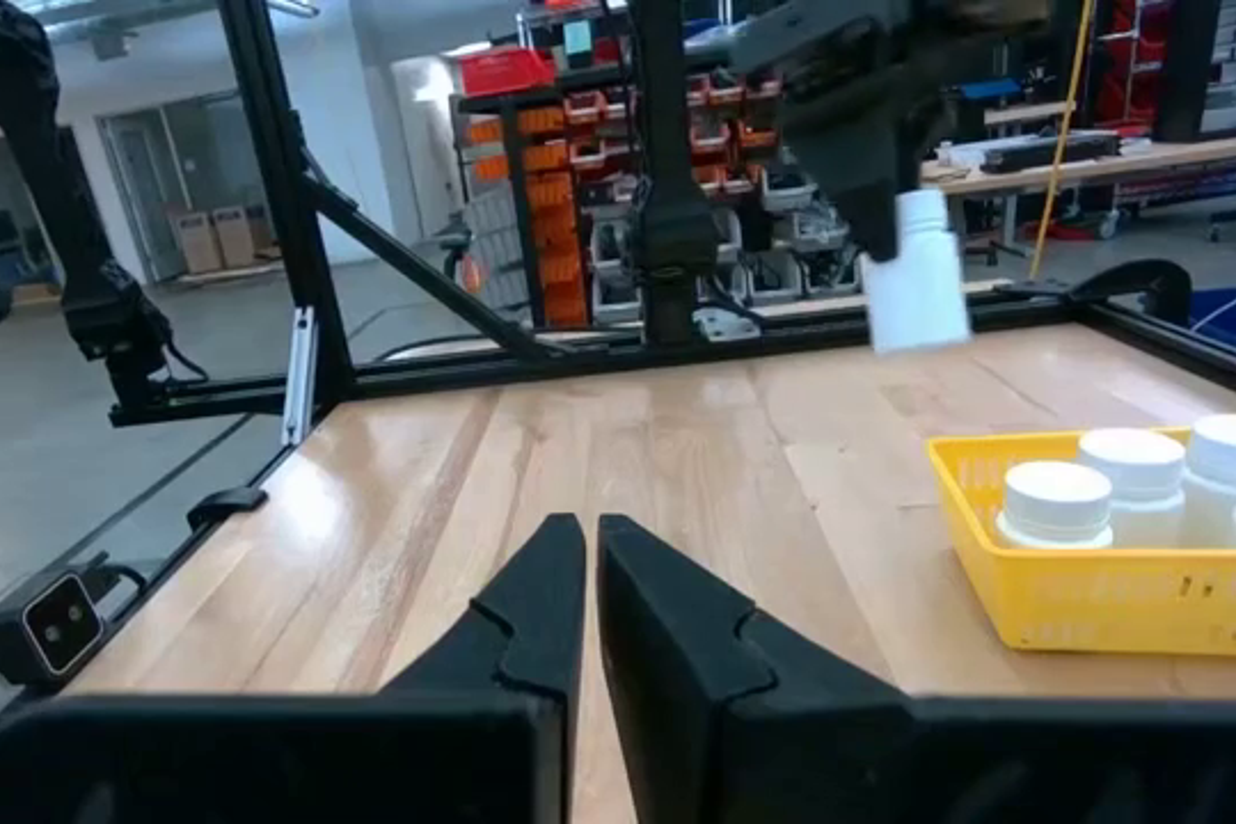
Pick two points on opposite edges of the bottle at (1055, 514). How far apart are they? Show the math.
Actual size ≈ 3.6 cm
Edge pixels: (1055, 461), (1055, 548)
Apparent size = 548 − 461 = 87 px
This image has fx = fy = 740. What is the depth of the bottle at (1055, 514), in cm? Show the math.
Depth = focal length × actual size / apparent size = 740 × 3.6 / 87 = 30.6 cm
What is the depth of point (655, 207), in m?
0.68
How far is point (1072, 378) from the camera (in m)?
0.56
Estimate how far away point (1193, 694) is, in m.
0.28
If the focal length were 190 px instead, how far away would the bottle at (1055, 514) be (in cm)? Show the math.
Depth = focal length × actual size / apparent size = 190 × 3.6 / 87 = 7.9 cm
